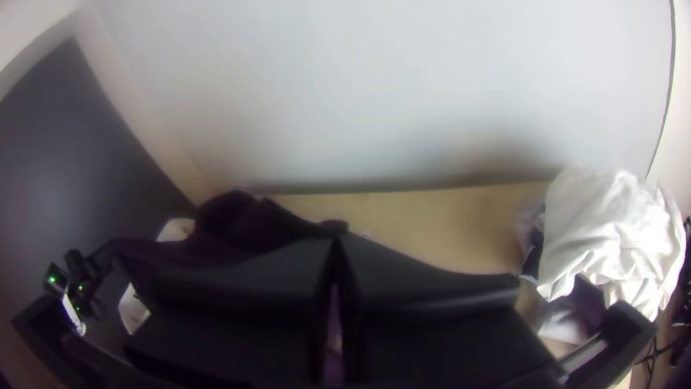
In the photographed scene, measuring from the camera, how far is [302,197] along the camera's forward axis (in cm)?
78.1

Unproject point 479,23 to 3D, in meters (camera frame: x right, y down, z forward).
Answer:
(0.259, -0.316, 0.373)

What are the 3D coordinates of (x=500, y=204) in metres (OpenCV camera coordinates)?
(0.324, 0.029, 0.483)

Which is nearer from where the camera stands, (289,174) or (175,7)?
(175,7)

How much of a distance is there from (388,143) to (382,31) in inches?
11.77

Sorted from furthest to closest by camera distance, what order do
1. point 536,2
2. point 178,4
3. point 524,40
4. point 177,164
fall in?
1. point 177,164
2. point 178,4
3. point 524,40
4. point 536,2

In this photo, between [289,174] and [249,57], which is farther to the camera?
[289,174]

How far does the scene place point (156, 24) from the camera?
0.526 m

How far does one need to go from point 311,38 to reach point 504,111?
467mm

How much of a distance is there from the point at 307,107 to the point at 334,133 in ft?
0.336

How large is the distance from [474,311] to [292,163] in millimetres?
840

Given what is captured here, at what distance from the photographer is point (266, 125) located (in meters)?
0.747

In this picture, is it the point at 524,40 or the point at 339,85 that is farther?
the point at 339,85

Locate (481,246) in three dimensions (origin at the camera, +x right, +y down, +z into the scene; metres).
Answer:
(0.258, 0.105, 0.448)

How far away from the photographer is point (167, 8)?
48.1 centimetres

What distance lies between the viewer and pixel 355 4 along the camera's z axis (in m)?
0.418

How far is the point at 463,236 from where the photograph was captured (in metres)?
0.482

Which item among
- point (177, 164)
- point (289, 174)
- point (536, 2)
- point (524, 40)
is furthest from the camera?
point (177, 164)

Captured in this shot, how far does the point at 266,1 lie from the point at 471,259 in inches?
26.78

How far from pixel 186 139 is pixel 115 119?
1.809ft

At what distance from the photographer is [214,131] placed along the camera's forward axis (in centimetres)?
83.2

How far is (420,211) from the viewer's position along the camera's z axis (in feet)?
1.867

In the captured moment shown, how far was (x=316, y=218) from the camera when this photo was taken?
69.3 cm
